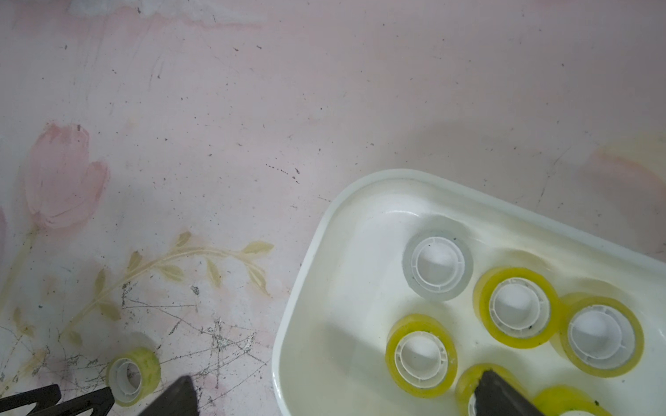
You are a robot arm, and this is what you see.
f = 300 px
### What depth would a depth sensor at the camera report for the surface at x=485, y=26? I need it in cm. No need to be exact.
Along the camera's viewing axis, the surface at x=485, y=26 is 24 cm out.

### Would the surface at x=176, y=46 be farther from the viewpoint than the surface at x=647, y=192? True or false?
true

### How far does the surface at x=176, y=46 sit from the surface at x=485, y=26? I need it in cm. No need to be exact.
The 3D distance between the surface at x=485, y=26 and the surface at x=176, y=46 comes to 28 cm.

### Check whether the distance from the camera to the surface at x=89, y=38 is below 50 cm. True or false?
true

### how far away is the surface at x=70, y=82 from the camera in this shot
I need it in cm. No need to be exact.
From where the picture was taken, the surface at x=70, y=82 is about 32 cm away.

### distance from camera to the surface at x=123, y=258? I need it in cm. No need to be exact.
Relative to the camera, the surface at x=123, y=258 sits at a depth of 28 cm.

### Is the separation between the surface at x=587, y=69 and the camera under 10 cm? True or false?
false

### Please compute the straight-line distance between the surface at x=587, y=69 and the surface at x=89, y=38. I need it in cm. No need to be exact.
In the real scene, the surface at x=587, y=69 and the surface at x=89, y=38 are separated by 45 cm, point to point.

